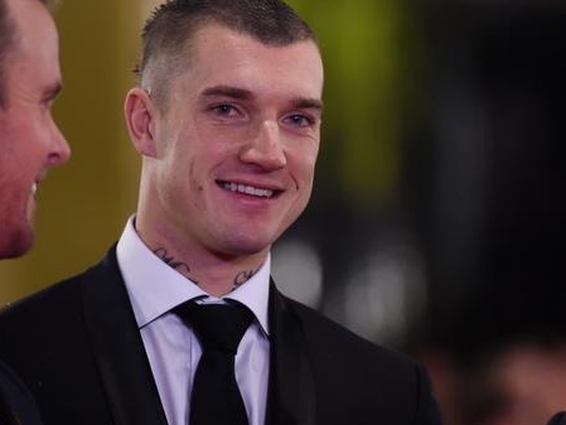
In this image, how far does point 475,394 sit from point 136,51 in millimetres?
2362

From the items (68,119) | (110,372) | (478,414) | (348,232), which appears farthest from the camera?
(348,232)

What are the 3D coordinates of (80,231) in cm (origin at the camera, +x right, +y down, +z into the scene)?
(-58, 5, 835)

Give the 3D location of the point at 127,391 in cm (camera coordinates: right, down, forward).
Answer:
(-26, 30, 486)

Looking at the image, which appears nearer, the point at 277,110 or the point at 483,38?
the point at 277,110

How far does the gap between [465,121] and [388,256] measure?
944 mm

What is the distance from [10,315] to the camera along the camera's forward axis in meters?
5.07

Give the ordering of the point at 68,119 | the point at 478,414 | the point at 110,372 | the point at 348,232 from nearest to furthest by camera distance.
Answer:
the point at 110,372 → the point at 68,119 → the point at 478,414 → the point at 348,232

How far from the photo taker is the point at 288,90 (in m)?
5.18

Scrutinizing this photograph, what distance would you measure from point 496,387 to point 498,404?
0.23 meters

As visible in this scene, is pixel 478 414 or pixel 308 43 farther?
pixel 478 414

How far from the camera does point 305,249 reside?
12.9 metres

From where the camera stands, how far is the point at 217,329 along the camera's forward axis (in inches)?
199

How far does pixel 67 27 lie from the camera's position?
8.32 meters

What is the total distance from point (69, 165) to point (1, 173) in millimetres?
4341

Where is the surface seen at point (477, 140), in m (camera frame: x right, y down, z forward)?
(0.90, -0.33, 13.50)

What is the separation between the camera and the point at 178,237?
5.18m

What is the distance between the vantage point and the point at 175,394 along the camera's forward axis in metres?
4.97

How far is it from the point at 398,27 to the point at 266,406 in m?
7.76

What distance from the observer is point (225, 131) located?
5.14m

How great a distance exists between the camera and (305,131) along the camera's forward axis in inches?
207

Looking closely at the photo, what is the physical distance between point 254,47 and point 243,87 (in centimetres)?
13

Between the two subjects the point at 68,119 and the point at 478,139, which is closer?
the point at 68,119
